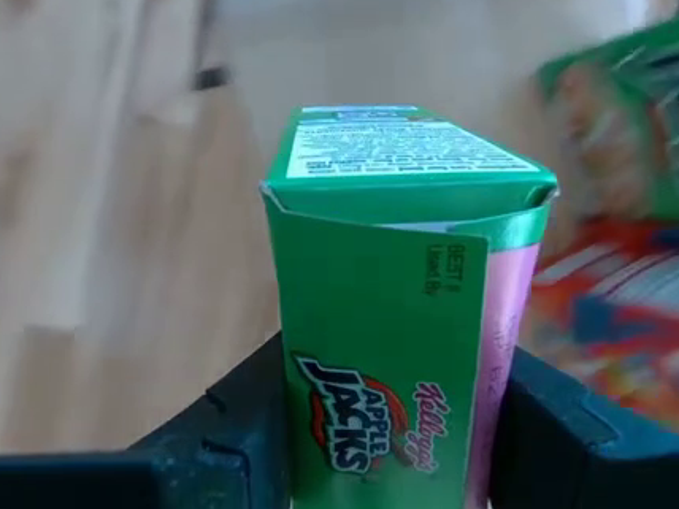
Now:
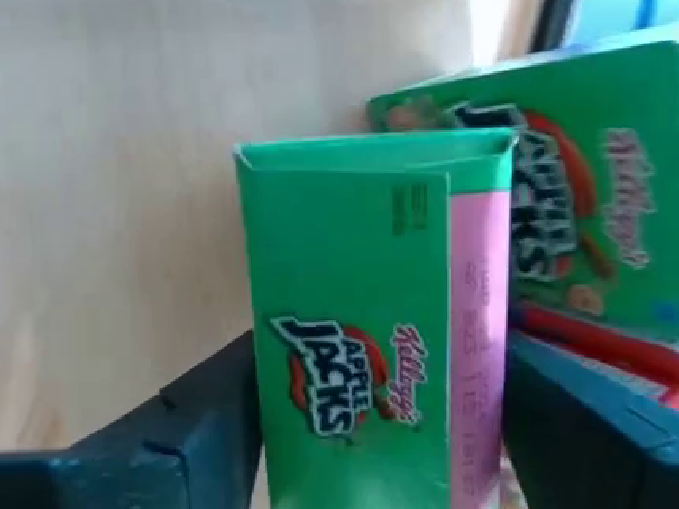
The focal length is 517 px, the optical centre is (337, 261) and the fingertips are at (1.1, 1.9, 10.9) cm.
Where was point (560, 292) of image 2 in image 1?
out of view
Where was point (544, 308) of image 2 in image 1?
out of view
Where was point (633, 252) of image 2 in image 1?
out of view
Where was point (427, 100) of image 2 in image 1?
[597, 58]
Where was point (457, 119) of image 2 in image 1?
[632, 64]
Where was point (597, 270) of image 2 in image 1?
out of view
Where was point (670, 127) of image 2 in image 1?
out of view
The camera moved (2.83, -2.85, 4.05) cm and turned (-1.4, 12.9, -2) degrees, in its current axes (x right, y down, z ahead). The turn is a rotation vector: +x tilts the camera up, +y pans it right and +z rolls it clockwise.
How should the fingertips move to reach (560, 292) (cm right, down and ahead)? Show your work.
Same point in image 1: out of view, so can't triangulate
Depth ≈ 15.5 cm
Right of the camera = (x − centre x) × depth / focal length = (560 − 337) × 15.5 / 517 = 6.7 cm
Down from the camera = (y − centre y) × depth / focal length = (292 − 261) × 15.5 / 517 = 0.9 cm
From the fingertips = (right, down, depth) − fingertips = (6.7, 0.9, 15.5) − (1.1, 1.9, 10.9) = (5.6, -1.0, 4.6) cm
Between the fingers? no
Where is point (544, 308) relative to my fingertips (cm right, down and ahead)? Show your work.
Same point in image 1: out of view, so can't triangulate
Depth ≈ 16.2 cm
Right of the camera = (x − centre x) × depth / focal length = (544 − 337) × 16.2 / 517 = 6.5 cm
Down from the camera = (y − centre y) × depth / focal length = (308 − 261) × 16.2 / 517 = 1.5 cm
From the fingertips = (right, down, depth) − fingertips = (6.5, 1.5, 16.2) − (1.1, 1.9, 10.9) = (5.4, -0.4, 5.3) cm
Between the fingers? no
